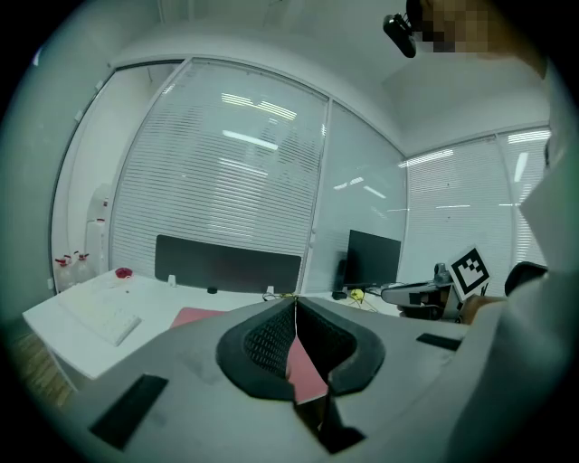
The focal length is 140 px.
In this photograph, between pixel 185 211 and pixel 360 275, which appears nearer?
pixel 185 211

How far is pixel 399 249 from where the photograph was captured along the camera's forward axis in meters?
0.968

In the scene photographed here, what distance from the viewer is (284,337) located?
85 millimetres

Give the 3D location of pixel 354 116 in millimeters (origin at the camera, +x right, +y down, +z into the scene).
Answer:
(588, -1086, 996)

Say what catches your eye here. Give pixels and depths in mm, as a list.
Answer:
- mat (194, 316): 395 mm

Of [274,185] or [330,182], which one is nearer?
[274,185]

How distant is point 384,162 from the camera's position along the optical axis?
1.152 metres

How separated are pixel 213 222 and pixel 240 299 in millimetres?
415

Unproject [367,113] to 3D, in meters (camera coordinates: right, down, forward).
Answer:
(0.804, -1.250, 1.067)

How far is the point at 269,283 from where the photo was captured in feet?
2.388

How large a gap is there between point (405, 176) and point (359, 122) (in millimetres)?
892

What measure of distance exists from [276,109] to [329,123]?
426 mm

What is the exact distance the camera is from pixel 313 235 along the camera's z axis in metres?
0.848

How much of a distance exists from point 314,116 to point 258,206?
0.823 metres

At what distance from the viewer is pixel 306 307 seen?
0.093 meters

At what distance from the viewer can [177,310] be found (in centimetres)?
38.6

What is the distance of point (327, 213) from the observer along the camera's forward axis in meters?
0.897

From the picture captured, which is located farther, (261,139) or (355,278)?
(355,278)
